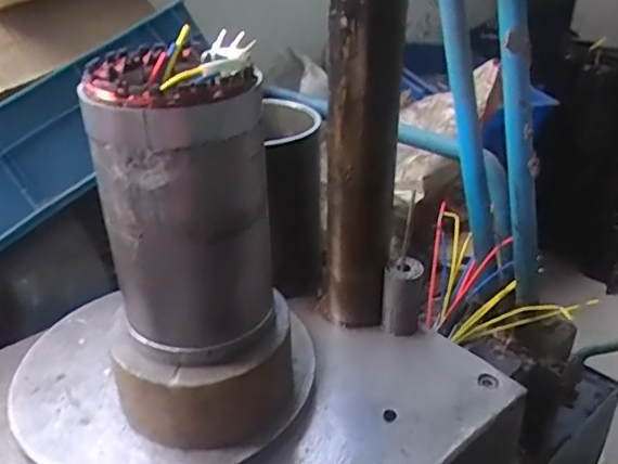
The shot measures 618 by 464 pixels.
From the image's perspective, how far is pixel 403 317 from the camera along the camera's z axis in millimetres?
625

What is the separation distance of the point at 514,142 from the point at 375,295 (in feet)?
0.700

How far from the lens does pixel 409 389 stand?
0.569m

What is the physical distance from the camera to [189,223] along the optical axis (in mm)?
418

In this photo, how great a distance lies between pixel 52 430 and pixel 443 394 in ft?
1.088

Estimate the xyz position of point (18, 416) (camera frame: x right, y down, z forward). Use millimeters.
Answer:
(-237, 151, 517)

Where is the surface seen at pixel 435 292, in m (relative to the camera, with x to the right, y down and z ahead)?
(0.164, 0.078, 0.824)

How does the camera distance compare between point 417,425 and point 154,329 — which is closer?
point 154,329

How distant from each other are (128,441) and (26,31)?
1.549ft

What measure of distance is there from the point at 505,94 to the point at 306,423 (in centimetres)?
37.9

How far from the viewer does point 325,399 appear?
1.865ft

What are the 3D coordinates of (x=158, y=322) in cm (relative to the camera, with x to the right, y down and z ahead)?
(-11.2, 6.7, 47.1)

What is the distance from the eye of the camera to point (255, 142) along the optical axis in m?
0.425

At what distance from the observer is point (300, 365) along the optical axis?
57.0 centimetres

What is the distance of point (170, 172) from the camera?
15.64 inches

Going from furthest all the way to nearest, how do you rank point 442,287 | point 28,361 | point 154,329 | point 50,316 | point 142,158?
point 442,287
point 50,316
point 28,361
point 154,329
point 142,158

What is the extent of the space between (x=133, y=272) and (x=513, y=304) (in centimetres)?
47.8

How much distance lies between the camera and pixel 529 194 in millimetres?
661

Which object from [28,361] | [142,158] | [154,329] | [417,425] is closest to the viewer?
[142,158]

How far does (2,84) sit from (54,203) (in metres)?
0.133

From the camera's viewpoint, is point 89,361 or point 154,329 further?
point 89,361

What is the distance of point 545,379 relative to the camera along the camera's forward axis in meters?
0.722

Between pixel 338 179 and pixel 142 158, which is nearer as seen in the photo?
pixel 142 158
